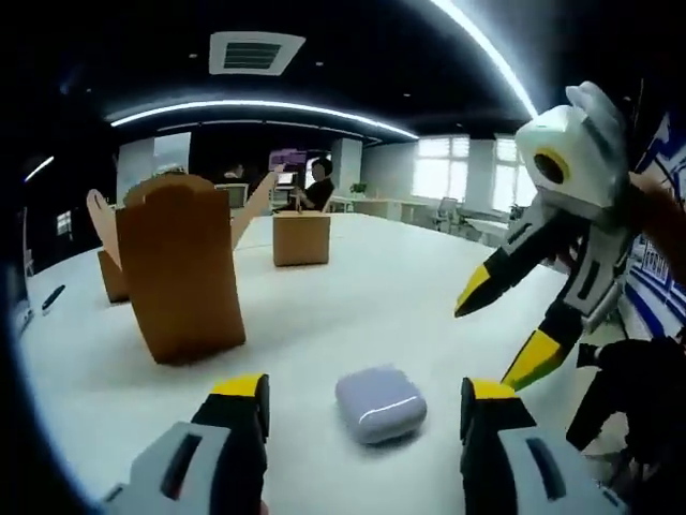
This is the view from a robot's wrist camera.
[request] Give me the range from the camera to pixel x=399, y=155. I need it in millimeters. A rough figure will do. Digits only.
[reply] 5180
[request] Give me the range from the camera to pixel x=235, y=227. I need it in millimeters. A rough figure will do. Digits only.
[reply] 169
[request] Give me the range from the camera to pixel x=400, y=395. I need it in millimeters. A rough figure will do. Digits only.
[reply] 115
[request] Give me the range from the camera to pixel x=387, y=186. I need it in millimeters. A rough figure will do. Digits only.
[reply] 5640
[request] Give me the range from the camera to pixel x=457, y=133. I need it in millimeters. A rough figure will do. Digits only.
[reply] 3938
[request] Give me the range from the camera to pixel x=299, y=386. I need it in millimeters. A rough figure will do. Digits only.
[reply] 143
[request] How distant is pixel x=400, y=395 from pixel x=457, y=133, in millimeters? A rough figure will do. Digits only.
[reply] 5407
